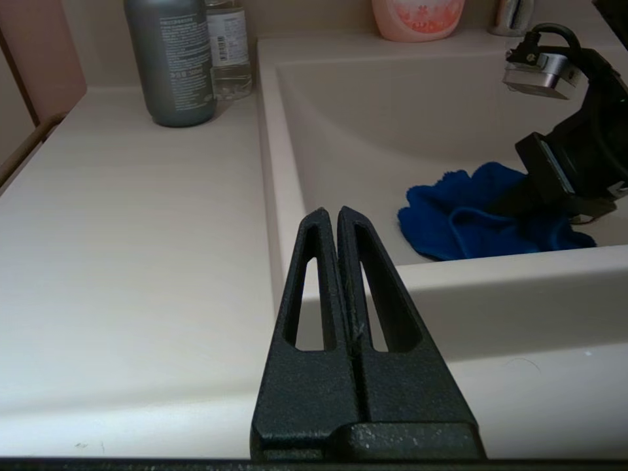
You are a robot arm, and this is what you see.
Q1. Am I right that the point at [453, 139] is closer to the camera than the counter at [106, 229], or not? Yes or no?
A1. no

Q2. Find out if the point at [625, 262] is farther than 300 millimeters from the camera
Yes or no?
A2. no

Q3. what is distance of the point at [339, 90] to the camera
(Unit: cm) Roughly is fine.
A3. ~45 centimeters

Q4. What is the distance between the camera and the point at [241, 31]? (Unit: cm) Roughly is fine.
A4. ~47 centimeters

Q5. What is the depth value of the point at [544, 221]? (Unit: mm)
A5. ~314 millimeters

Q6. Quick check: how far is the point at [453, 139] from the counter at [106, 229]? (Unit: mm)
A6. ~376 millimeters

